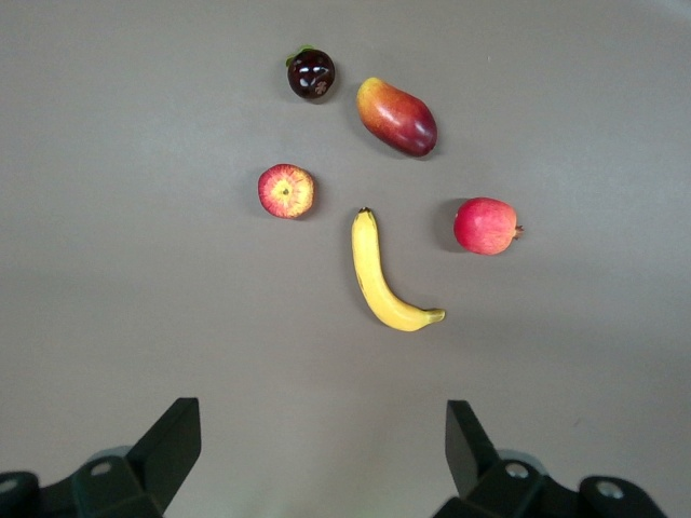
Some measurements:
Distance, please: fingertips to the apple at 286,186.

approximately 0.404 m

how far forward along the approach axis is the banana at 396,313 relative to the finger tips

approximately 0.409 m

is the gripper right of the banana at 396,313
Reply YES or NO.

NO

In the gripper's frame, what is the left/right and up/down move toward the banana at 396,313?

right 0.075 m and down 0.042 m

